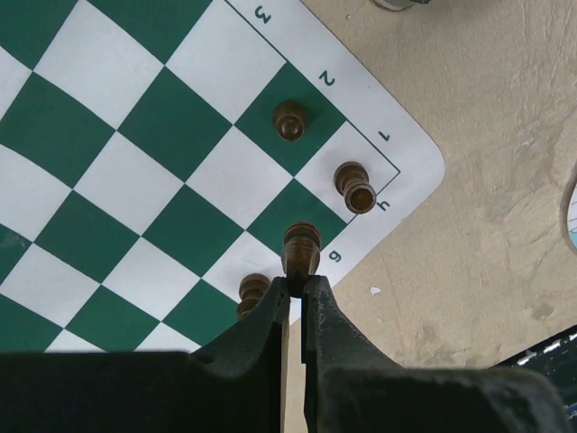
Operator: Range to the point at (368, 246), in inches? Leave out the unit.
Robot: 8.0
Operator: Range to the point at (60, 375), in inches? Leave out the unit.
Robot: 1.4
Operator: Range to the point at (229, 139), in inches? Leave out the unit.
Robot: 7.2
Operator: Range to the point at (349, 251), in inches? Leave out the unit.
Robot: 8.1
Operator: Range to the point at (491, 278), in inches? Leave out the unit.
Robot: 8.4
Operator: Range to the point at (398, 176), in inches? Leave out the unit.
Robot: 7.4
